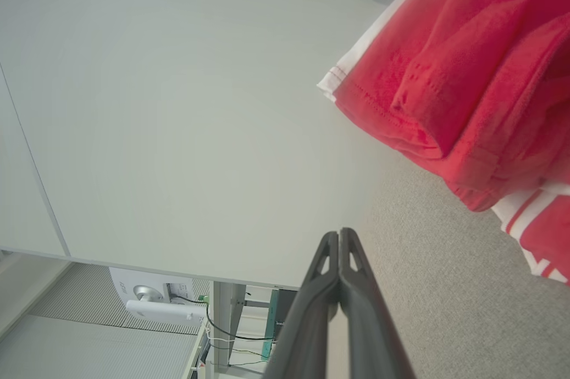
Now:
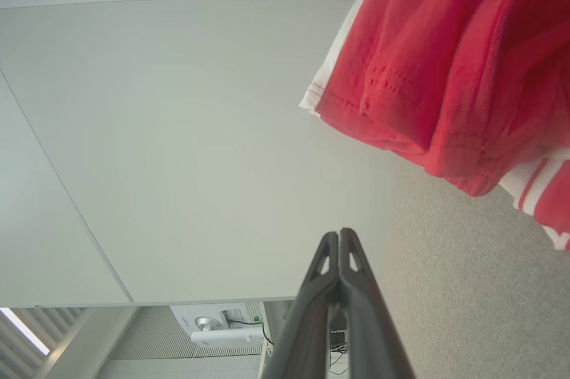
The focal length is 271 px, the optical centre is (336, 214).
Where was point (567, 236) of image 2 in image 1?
[546, 263]
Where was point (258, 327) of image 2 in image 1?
[202, 306]
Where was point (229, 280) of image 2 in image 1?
[182, 252]
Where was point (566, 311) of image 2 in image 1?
[528, 332]
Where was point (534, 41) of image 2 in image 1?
[565, 80]
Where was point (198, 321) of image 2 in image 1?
[137, 289]
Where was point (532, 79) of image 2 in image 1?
[552, 115]
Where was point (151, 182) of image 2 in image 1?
[119, 132]
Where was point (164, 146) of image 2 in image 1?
[142, 96]
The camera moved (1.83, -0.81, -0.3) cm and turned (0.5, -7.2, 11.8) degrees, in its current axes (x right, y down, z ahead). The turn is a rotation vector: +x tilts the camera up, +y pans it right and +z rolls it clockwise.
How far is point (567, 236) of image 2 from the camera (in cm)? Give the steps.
In image 1: (546, 263)
Lens distortion: too large to triangulate
Estimated depth ≈ 12.8 cm
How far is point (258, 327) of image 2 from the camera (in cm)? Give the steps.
In image 1: (202, 306)
Lens distortion: small
With the camera's turn undone = (202, 306) rotated by (-0.5, 7.2, -11.8) degrees = (262, 325)
Shift in x = 262 - 258 = 4 px, too small to triangulate
Estimated depth ≈ 136.4 cm
